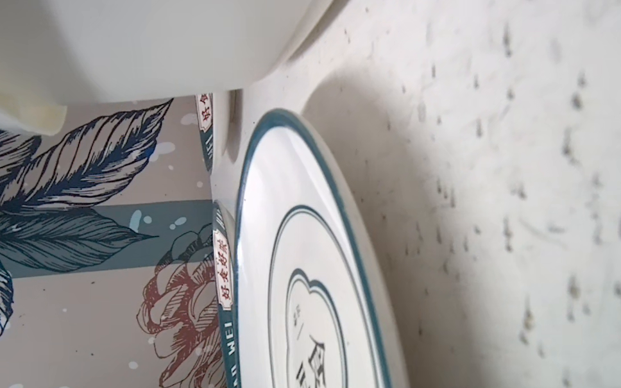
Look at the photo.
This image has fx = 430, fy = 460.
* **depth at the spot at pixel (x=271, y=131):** 158 millimetres.
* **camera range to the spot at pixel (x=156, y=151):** 712 millimetres.
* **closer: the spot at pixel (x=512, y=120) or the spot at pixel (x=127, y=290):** The spot at pixel (x=512, y=120).
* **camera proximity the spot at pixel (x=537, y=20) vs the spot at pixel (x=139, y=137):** The spot at pixel (x=537, y=20).
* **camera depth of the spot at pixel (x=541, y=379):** 61 millimetres.
